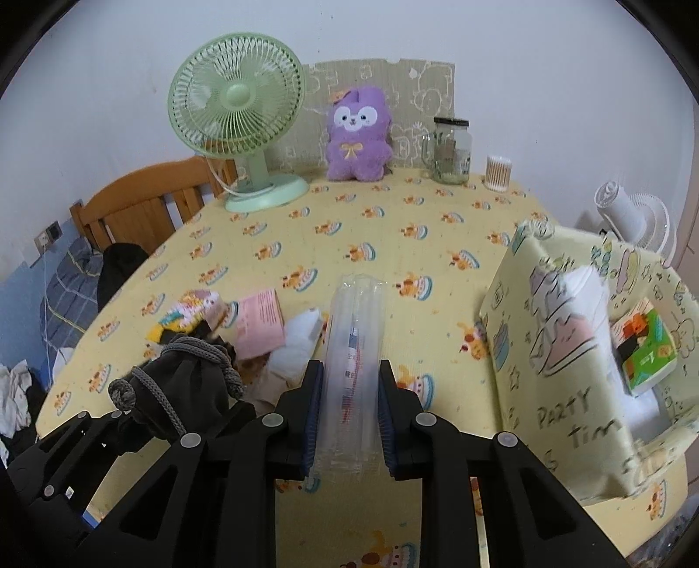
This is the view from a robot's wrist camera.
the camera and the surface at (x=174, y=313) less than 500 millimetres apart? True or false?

true

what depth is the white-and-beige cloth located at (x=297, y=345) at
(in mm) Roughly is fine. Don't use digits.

one hundred ninety-three millimetres

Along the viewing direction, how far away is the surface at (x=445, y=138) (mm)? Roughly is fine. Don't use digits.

four hundred twenty-nine millimetres

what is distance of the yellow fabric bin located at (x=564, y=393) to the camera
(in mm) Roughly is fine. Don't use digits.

seventy-eight millimetres

